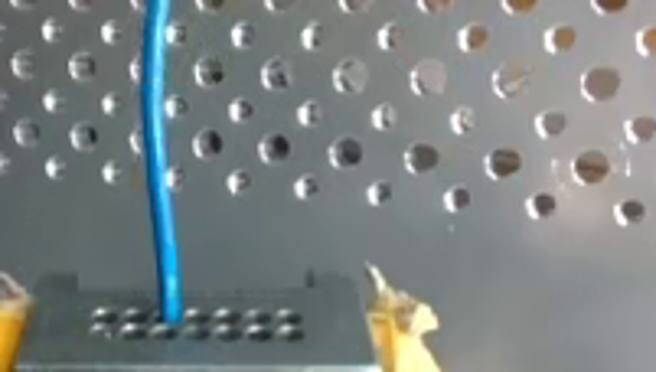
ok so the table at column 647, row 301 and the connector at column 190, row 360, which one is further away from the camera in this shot the table
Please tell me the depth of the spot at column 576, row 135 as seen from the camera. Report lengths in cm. 24.9 centimetres
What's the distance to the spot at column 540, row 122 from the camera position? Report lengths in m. 0.251 metres
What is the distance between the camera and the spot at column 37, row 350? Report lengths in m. 0.116 metres
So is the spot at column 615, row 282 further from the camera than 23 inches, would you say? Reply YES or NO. NO
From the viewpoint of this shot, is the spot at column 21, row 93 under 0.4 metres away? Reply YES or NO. YES
